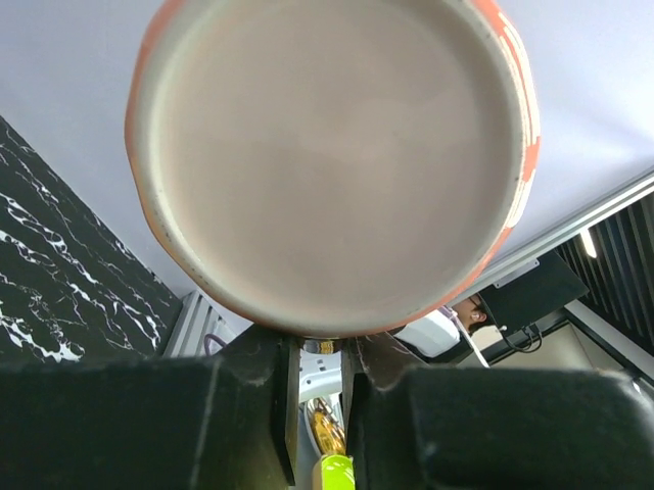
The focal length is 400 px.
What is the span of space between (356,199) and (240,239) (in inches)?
0.96

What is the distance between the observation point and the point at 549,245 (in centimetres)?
79.6

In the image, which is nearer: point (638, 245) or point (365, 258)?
point (365, 258)

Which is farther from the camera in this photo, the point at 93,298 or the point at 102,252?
the point at 102,252

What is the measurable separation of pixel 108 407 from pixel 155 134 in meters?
0.053

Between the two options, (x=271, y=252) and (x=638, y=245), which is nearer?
(x=271, y=252)

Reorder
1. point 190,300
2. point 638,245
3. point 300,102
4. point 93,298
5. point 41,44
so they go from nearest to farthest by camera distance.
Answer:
1. point 300,102
2. point 93,298
3. point 41,44
4. point 190,300
5. point 638,245

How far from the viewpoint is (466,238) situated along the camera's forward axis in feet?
0.254

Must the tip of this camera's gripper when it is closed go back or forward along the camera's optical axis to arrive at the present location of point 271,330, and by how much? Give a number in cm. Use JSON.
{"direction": "back", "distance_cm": 5.1}

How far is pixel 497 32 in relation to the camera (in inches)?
2.57

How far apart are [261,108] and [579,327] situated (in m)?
4.652

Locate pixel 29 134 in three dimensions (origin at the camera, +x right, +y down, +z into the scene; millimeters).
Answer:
(-431, -165, 567)

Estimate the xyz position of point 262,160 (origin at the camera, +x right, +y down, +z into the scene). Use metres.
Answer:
(-0.013, -0.017, 0.076)

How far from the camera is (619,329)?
140.91 inches

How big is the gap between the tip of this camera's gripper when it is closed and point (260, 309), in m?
0.066

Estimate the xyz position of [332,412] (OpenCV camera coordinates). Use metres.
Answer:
(0.010, 0.405, 0.978)

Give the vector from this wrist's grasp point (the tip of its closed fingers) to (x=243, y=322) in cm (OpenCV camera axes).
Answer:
(-16.9, 12.9, 65.4)

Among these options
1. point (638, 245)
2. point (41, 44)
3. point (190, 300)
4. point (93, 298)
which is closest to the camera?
point (93, 298)

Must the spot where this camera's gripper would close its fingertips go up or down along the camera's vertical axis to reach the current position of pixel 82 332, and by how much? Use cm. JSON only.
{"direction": "down", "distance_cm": 7.8}

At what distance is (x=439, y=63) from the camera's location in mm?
70

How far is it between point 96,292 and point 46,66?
13.70 inches

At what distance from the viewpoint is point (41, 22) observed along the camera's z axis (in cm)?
55.6

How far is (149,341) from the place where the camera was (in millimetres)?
557

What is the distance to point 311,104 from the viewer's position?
0.237ft

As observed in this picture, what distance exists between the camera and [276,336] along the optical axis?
9.5 centimetres

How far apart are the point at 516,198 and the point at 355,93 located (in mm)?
35

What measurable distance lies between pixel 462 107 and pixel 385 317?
4.4cm
